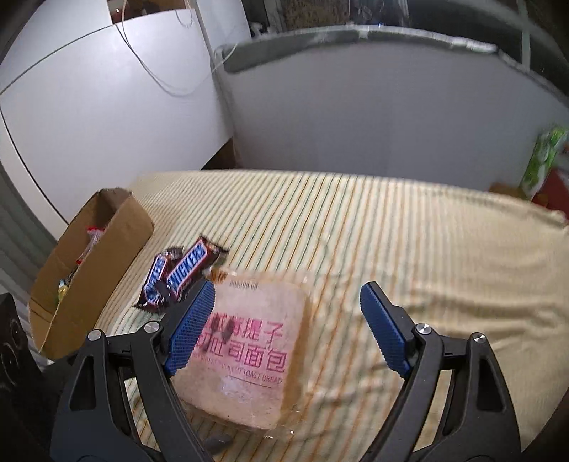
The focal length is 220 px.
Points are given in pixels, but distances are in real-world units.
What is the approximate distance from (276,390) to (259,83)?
70.6 cm

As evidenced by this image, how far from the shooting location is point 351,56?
422mm

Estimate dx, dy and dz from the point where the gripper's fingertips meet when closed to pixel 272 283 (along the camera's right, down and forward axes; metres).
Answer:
(-0.010, 0.001, 0.007)

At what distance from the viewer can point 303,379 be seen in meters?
0.121

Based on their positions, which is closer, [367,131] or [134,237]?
[134,237]

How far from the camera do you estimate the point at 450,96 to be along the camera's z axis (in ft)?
1.255

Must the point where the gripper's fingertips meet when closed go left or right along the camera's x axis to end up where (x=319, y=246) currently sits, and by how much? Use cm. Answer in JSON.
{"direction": "right", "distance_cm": 2.9}

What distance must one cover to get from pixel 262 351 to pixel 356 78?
615mm

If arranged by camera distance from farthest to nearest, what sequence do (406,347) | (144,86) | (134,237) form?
(144,86) → (134,237) → (406,347)

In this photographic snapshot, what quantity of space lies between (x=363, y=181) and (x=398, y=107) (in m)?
0.427

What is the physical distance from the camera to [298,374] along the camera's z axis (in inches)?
4.88

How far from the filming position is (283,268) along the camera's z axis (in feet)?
0.610

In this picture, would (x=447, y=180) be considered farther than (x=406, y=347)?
Yes

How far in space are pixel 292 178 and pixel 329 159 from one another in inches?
19.32

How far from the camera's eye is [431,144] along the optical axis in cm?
51.5

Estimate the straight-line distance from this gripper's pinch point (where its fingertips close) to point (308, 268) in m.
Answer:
0.054

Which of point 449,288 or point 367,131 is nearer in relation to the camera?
point 449,288

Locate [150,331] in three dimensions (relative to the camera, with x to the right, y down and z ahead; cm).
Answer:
(-5.1, 4.0, 6.3)

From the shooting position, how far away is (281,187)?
10.12 inches

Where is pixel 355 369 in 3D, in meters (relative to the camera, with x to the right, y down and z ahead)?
(0.047, 0.097, 0.119)

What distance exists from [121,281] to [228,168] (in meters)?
0.649

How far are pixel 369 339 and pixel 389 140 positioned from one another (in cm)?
60.6

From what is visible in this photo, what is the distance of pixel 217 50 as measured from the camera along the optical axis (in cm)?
51.0

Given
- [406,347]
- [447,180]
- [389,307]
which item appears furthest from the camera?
[447,180]

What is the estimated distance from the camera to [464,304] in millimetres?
121

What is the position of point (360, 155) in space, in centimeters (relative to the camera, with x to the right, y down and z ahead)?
(23.8, -22.2, 64.9)

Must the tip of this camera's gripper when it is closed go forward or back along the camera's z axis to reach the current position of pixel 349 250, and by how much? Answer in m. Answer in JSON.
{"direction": "forward", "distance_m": 0.054}
